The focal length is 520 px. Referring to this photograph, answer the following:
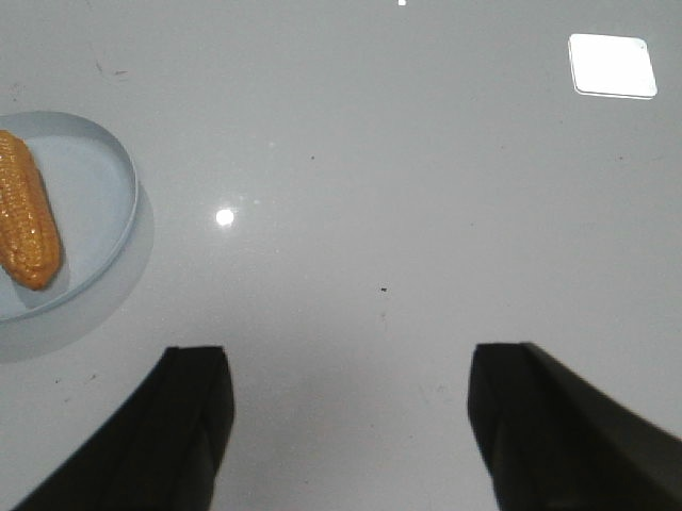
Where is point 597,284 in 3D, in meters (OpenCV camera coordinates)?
(0.193, 0.031, 0.393)

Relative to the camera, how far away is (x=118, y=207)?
1.365 ft

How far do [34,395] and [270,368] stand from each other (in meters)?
0.15

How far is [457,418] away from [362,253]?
0.13 metres

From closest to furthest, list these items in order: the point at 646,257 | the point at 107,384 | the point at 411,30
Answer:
the point at 107,384 → the point at 646,257 → the point at 411,30

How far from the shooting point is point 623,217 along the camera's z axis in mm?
420

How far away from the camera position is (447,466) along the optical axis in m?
0.33

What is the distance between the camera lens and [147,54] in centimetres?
49.4

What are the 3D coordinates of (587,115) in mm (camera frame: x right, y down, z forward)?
(223, -114, 471)

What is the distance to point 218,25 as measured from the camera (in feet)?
1.69

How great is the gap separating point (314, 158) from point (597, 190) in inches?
9.19

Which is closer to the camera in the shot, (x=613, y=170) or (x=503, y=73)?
(x=613, y=170)

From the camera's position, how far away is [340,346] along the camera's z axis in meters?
0.37

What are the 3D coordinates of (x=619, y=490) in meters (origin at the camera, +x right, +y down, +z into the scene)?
(0.038, 0.033, 0.071)

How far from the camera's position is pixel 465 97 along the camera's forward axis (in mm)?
478

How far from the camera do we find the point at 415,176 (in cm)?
43.5

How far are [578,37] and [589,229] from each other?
220 millimetres

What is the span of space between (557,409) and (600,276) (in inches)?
13.61

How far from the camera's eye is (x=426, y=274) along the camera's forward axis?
1.290 feet

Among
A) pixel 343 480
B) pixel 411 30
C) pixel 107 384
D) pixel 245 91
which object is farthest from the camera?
pixel 411 30

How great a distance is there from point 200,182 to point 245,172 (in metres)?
0.04

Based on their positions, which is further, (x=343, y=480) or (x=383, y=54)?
(x=383, y=54)

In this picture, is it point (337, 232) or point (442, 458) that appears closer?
point (442, 458)
